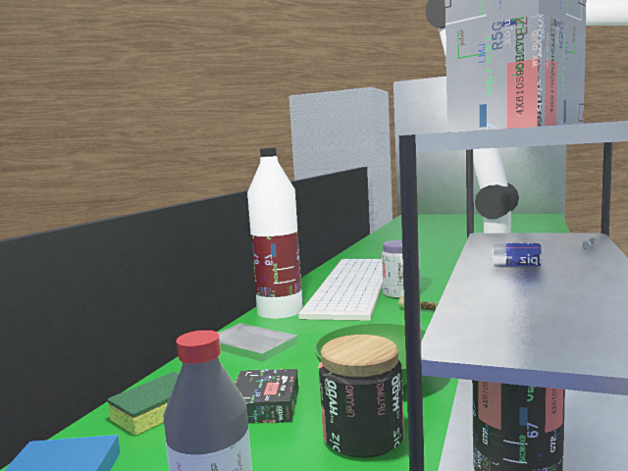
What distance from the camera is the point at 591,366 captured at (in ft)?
1.081

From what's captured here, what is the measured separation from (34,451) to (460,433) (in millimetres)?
433

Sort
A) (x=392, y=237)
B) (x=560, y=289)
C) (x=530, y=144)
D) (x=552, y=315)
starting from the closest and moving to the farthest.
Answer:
(x=530, y=144)
(x=552, y=315)
(x=560, y=289)
(x=392, y=237)

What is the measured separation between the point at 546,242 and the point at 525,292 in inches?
9.80

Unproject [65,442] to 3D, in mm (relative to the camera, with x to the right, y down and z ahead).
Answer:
(-259, 215, 543)

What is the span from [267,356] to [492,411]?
0.413 meters

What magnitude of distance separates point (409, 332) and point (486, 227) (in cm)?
65.0

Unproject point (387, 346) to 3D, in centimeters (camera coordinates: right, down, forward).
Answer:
(7.6, 11.5, 53.8)

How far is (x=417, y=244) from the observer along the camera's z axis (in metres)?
0.340

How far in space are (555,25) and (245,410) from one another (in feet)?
1.120

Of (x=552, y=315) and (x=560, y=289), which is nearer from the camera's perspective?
(x=552, y=315)

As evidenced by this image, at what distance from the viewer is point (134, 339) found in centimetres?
92.8

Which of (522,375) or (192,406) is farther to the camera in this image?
(192,406)

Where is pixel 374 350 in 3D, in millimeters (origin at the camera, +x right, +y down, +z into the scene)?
(61, 117, 530)

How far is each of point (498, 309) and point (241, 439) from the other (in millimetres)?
238

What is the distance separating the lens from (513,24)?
0.334 metres

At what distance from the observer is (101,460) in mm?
506

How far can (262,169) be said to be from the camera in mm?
945

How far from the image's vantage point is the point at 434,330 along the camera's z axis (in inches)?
16.08

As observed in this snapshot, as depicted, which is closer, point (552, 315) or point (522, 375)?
point (522, 375)

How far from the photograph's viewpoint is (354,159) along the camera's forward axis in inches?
104.41

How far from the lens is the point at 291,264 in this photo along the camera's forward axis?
96.2cm

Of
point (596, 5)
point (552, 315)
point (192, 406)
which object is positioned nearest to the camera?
point (192, 406)
